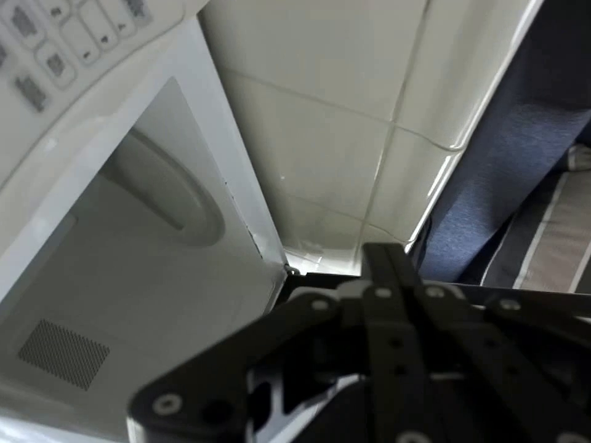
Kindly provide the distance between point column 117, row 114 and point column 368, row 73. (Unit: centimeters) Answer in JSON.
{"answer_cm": 16.7}

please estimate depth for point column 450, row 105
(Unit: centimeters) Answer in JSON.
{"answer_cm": 29.1}

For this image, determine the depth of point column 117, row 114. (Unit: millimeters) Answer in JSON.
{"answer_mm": 216}

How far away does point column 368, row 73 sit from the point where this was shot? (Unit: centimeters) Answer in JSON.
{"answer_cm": 30.3}

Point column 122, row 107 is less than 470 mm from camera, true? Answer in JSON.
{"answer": true}

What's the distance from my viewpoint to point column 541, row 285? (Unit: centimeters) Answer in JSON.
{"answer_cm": 78.1}

